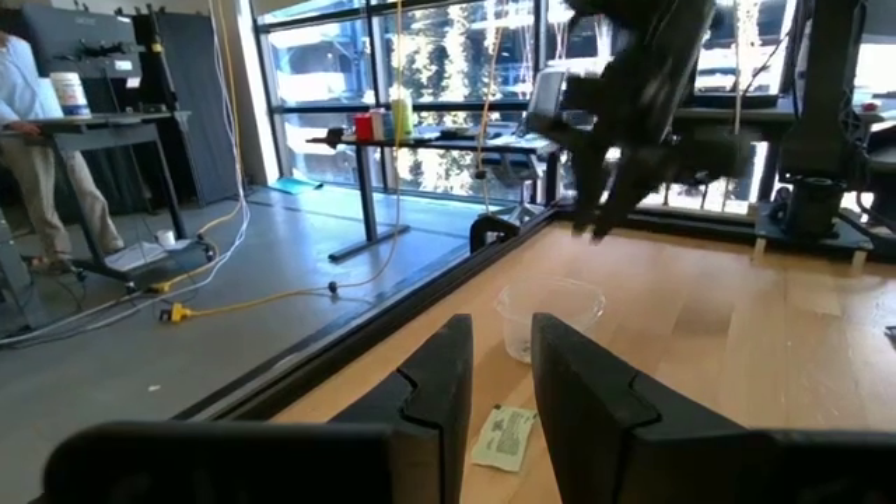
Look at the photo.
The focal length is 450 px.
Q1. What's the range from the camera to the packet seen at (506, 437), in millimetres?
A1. From the viewpoint of this photo, the packet seen at (506, 437) is 322mm away.

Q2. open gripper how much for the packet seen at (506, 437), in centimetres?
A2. Side to side, the width of the packet seen at (506, 437) is about 3.3cm.

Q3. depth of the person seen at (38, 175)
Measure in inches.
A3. The person seen at (38, 175) is at a depth of 100.6in.

